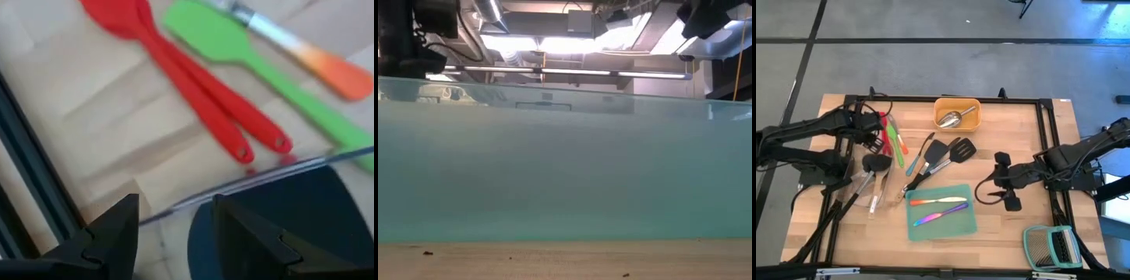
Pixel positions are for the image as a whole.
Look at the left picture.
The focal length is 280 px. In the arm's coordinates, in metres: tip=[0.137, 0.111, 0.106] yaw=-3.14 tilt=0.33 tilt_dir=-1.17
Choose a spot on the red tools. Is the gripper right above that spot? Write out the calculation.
Red tools: pixel (171, 69)
Going straight down, the gripper lands at: (180, 175)
Error right in the picture: about -0.007 m
Error up in the picture: about 0.082 m
Picture right, in the arm's axes = (cos(yaw), sin(yaw)) = (cos(-3.14), sin(-3.14)) = (-1.000, -0.002)
Picture up, in the arm's axes = (-sin(yaw), cos(yaw)) = (0.002, -1.000)
Move = error right * picture right + error up * picture up = -0.007 * (-1.000, -0.002) + 0.082 * (0.002, -1.000) = (0.007, -0.082) m
New position = tip + move = (0.137, 0.111) + (0.007, -0.082) = (0.144, 0.029) m
Distance to move = sqrt(0.007^2 + (-0.082)^2) = 0.082 m
Lined up (within 0.02 m)? 0.082 >= 0.02, so no
